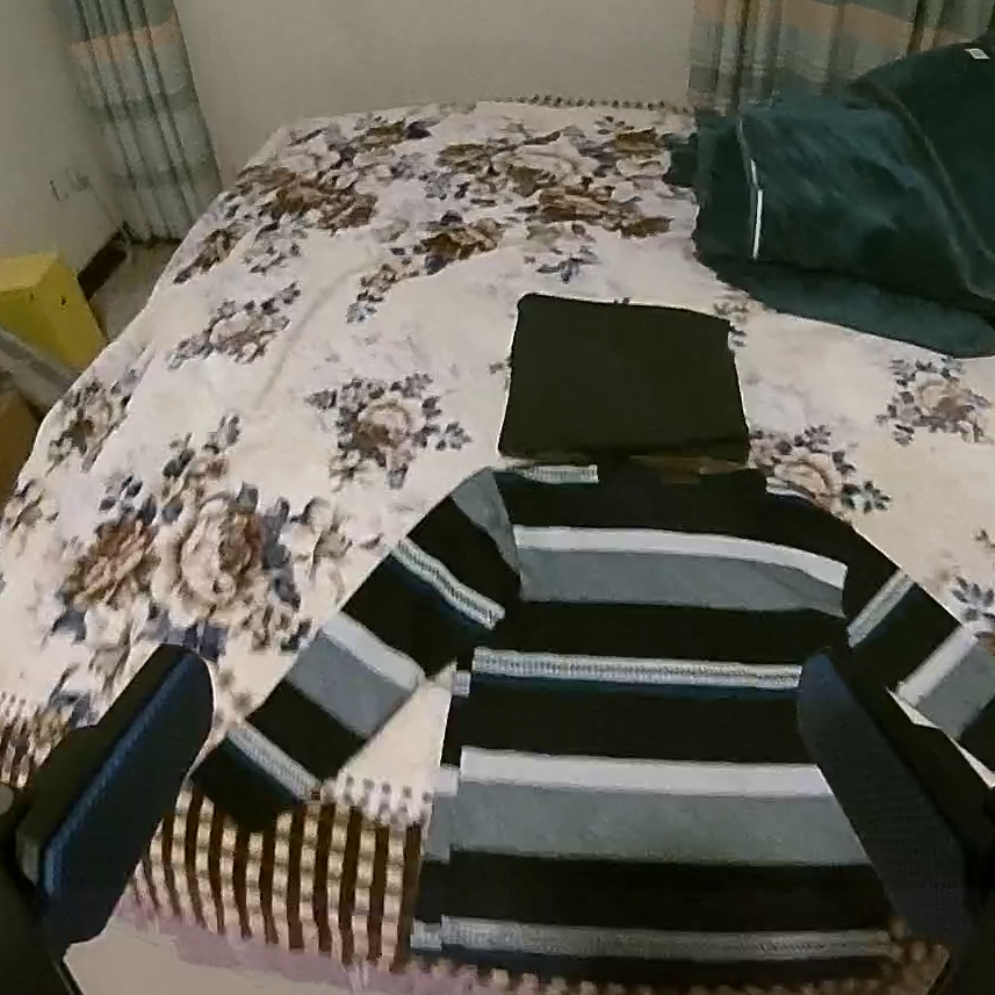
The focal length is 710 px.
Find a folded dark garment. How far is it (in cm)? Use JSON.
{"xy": [625, 380], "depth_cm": 88.8}
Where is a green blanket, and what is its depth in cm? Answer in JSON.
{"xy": [921, 217], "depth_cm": 96.9}
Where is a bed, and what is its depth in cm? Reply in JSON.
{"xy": [311, 339], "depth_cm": 107.4}
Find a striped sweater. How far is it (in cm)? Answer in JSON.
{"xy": [642, 705], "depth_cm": 67.8}
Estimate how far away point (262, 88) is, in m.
1.87
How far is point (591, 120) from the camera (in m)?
1.51
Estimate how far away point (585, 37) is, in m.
1.66
